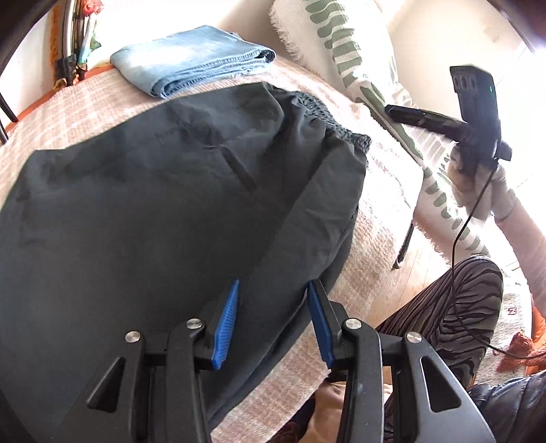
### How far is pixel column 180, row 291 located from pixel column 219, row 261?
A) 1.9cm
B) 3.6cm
B

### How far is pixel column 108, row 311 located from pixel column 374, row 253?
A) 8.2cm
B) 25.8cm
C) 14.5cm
B

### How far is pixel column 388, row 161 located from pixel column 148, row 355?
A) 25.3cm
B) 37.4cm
B

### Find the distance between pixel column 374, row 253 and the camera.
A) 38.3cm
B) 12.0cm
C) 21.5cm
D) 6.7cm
C

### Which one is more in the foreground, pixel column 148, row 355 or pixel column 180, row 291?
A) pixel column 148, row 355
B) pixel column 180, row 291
A

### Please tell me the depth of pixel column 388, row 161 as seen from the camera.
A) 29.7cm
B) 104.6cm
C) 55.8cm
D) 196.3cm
A

